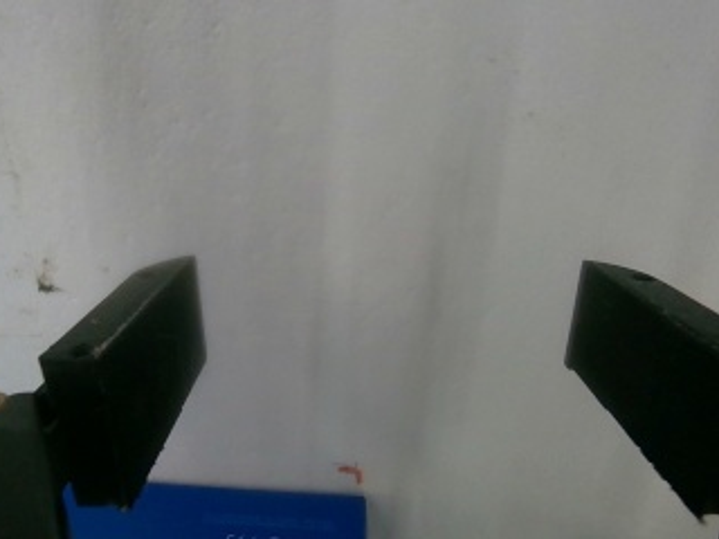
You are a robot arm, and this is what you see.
The point at <369, 353> appears at a camera distance of 17.6 cm.
The distance between the lens and the point at <5, 129> is 15.2 cm.
Between the point at <241, 409> and the point at <167, 135>, the one that lies farther from the camera is the point at <241, 409>.
In this image, the depth of the point at <210, 64> is roughly 14.5 cm.
The point at <533, 454> lies at roughly 18.9 cm from the camera.
The vector from the point at <167, 135> to the point at <5, 129> has a length of 5.5 cm.
The point at <230, 113> appears at a camera distance of 14.9 cm.
